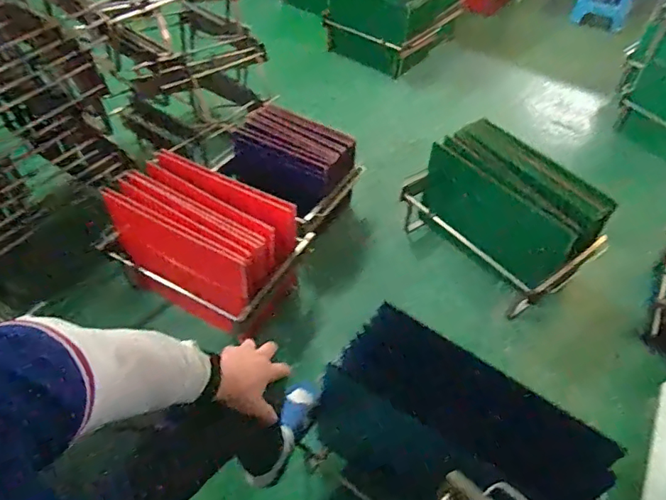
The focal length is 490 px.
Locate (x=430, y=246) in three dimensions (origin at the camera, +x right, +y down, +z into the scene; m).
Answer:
(0.416, -0.017, 2.086)

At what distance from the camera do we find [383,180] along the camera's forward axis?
215.3cm

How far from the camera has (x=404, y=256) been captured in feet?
7.003

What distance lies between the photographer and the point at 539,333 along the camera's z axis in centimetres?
200.1

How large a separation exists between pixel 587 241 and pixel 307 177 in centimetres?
105.8

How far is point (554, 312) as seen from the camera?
2.050 metres

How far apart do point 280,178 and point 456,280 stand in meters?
0.830

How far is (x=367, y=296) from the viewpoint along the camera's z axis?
7.126 ft

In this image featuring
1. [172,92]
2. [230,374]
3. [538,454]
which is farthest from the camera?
[172,92]

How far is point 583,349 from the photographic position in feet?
6.060

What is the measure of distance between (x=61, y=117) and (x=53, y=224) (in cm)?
36.7

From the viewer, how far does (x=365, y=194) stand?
218.4cm

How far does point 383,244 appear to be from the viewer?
216.8cm

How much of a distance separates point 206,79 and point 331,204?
0.951m

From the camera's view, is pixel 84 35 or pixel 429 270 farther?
pixel 429 270

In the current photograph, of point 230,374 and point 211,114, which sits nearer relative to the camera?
point 230,374

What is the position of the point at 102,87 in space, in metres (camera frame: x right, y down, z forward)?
(-0.812, -0.574, 1.725)

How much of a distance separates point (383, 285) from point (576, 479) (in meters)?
1.158

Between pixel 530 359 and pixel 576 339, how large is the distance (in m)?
0.229

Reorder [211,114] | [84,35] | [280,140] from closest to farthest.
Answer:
1. [84,35]
2. [280,140]
3. [211,114]

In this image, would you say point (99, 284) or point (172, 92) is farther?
point (172, 92)

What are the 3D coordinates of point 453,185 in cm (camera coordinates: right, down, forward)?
(49.3, -26.6, 200.7)

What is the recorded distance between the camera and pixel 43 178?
5.823 ft
